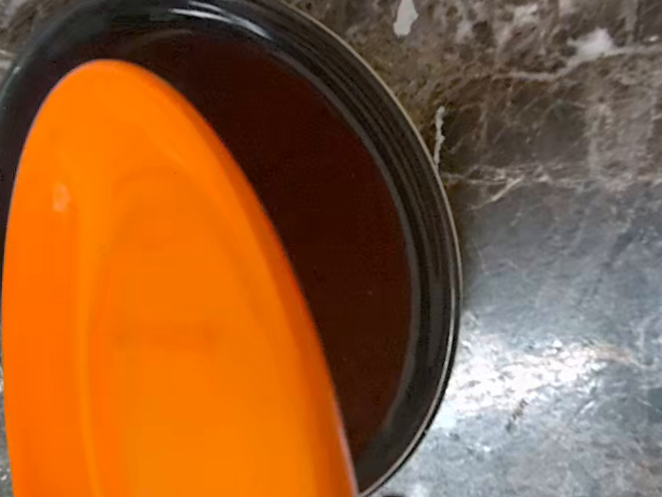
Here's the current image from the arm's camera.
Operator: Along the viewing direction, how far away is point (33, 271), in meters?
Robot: 0.172m
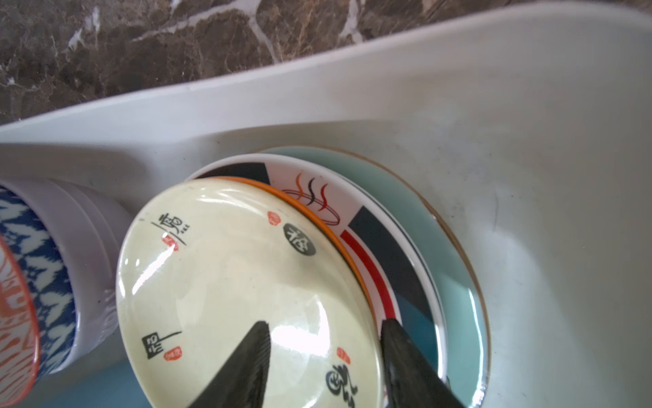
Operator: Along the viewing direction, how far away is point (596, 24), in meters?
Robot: 0.100m
